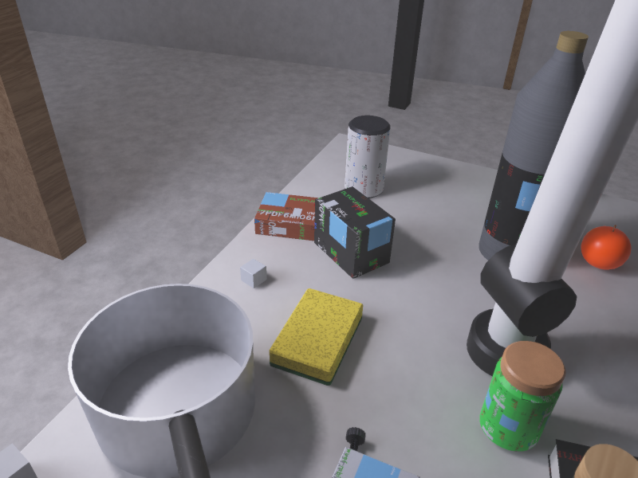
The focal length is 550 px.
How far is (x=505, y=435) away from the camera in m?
0.53

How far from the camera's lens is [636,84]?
0.43 m

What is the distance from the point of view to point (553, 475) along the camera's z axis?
20.42 inches

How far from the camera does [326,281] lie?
738mm

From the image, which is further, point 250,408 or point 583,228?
point 250,408

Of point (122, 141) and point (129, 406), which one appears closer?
point (129, 406)

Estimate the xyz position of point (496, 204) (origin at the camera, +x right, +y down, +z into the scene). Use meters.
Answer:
(0.240, -0.047, 0.738)

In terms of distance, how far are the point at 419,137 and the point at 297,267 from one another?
6.674 feet

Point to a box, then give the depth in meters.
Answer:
(353, 231), 0.701 meters

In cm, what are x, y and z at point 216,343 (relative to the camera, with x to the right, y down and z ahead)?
(-11.8, 12.0, 62.7)

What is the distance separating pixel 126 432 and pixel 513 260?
403mm

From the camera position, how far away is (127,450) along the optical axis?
486mm

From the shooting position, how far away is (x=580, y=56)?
0.62m

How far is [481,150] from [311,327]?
7.031 ft

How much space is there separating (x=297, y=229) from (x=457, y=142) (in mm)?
2004

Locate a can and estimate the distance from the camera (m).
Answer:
(367, 154), 0.852 m

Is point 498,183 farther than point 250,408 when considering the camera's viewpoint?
Yes

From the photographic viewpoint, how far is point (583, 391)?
1.981 feet

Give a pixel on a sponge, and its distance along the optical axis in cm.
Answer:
(317, 336), 62.3 cm

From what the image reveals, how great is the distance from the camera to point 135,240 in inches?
76.80
